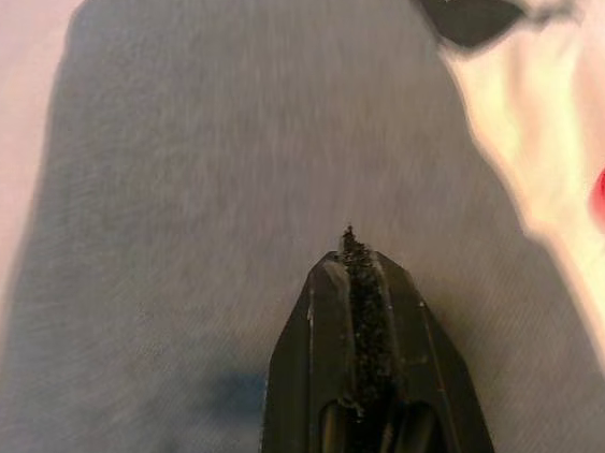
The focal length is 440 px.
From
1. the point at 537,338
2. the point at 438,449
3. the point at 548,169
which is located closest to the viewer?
the point at 438,449

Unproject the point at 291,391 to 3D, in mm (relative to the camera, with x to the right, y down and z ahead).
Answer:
(-2, 26, 71)

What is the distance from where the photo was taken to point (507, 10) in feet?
0.821

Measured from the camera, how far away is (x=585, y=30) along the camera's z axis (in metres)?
0.234

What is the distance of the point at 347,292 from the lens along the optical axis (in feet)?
0.280

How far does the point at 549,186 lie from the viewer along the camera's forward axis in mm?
186

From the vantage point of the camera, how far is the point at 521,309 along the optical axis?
148mm

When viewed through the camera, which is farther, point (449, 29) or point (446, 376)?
point (449, 29)

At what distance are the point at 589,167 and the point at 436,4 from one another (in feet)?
0.435

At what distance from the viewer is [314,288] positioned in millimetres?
89

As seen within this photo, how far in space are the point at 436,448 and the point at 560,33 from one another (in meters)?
0.252

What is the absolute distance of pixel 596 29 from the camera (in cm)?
23.4

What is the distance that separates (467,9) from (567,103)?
87mm

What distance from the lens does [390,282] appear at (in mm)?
87

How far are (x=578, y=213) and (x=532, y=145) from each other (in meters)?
0.039

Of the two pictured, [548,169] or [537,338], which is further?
[548,169]

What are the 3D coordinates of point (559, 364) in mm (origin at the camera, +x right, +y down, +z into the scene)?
(80, 43, 137)

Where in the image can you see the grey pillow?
(200,175)
